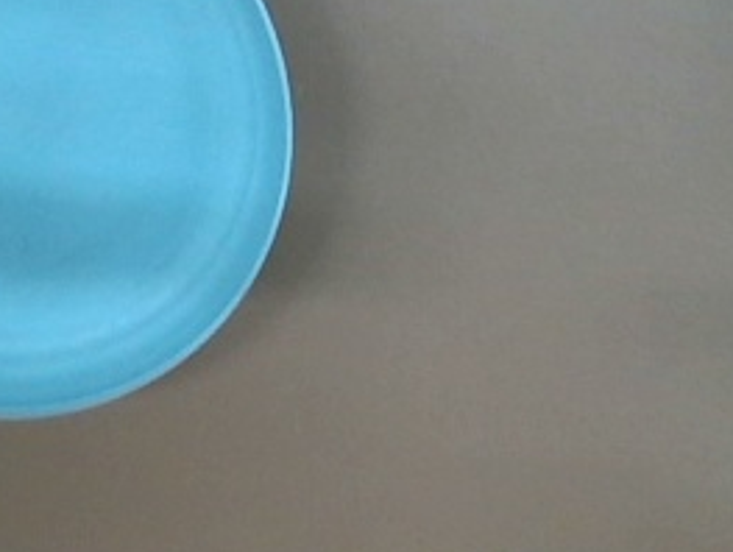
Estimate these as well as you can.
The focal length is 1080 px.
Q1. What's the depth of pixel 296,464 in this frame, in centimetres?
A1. 40.3 centimetres.

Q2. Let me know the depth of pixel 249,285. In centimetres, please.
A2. 37.7 centimetres.

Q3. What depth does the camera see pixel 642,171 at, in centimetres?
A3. 37.4 centimetres.

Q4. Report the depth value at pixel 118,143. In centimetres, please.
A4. 35.4 centimetres.

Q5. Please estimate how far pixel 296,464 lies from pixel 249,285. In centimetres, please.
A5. 7.2 centimetres.

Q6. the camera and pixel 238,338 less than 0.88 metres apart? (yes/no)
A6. Yes.

